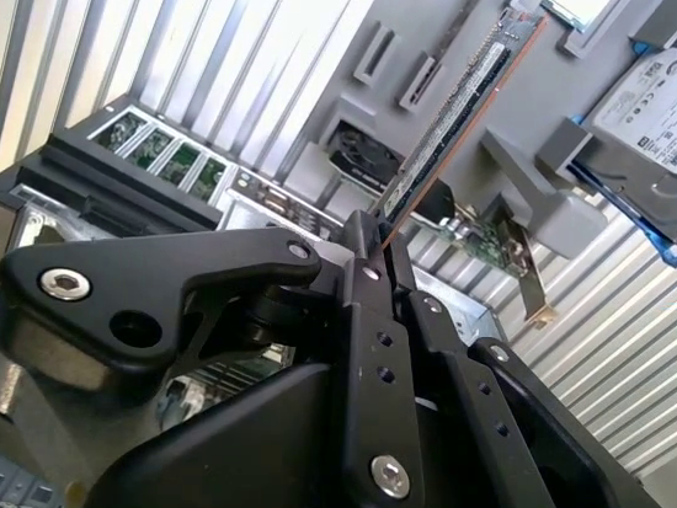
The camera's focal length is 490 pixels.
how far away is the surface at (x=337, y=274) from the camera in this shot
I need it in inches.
4.8 inches

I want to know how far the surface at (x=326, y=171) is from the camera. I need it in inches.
14.9 inches

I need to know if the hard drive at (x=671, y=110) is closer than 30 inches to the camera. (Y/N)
Y

